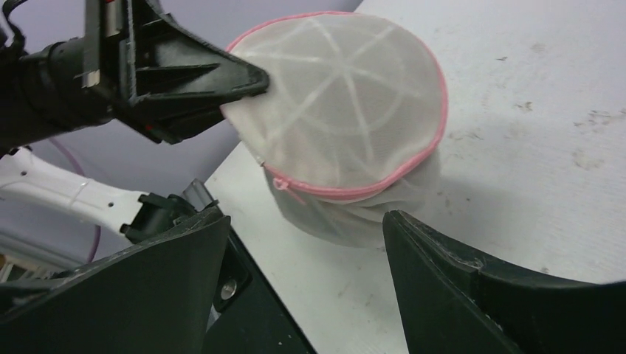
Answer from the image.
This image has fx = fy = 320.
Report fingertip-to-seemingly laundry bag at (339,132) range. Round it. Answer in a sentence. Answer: It measures 7cm.
